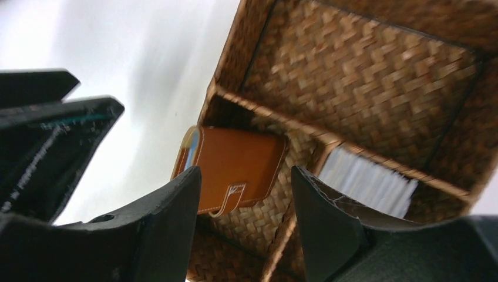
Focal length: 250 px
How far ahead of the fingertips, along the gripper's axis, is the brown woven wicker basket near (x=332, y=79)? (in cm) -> Around 11.5cm forward.
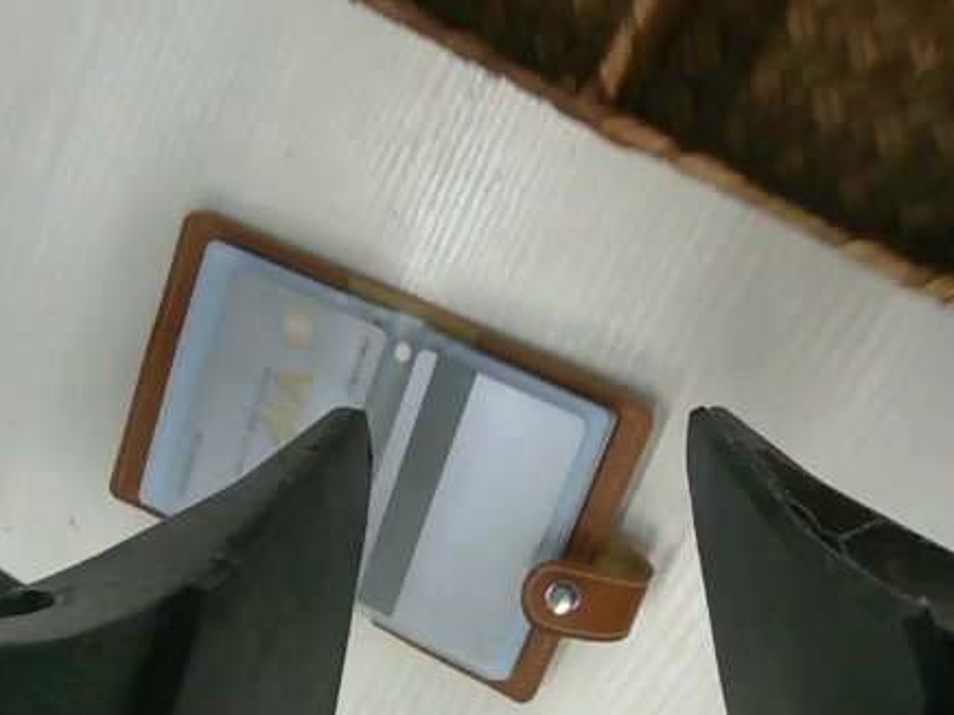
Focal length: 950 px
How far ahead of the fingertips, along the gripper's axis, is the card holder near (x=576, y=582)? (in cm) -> Around 3.0cm forward.
